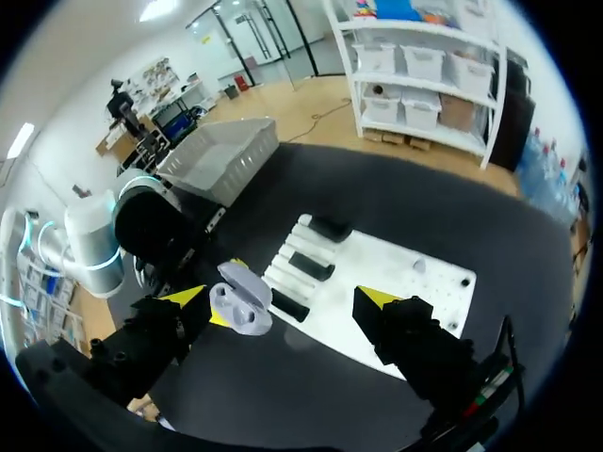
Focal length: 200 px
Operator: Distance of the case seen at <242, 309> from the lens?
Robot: ~128 mm
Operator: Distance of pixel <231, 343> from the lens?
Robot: ~246 mm
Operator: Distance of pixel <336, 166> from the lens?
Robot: ~379 mm
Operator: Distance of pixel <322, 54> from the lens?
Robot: ~2445 mm
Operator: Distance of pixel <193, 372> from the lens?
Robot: ~226 mm
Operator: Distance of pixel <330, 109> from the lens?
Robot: ~2012 mm
